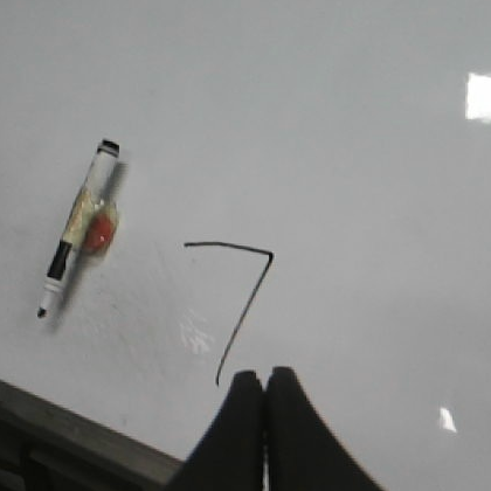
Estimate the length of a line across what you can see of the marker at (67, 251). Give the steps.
Real size ≈ 13.5 cm
Endpoints: (40, 317), (113, 143)
Size in the image = √((113 - 40)² + (317 - 143)²) = 189 px
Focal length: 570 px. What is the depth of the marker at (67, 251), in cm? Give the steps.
Distance = focal length × real size / size in the image = 570 × 13.5 / 189 = 40.7 cm
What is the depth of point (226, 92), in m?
0.410
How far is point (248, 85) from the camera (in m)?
0.403
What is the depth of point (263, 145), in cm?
38.8
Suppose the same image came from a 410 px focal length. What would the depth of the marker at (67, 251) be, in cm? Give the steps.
Distance = focal length × real size / size in the image = 410 × 13.5 / 189 = 29.3 cm
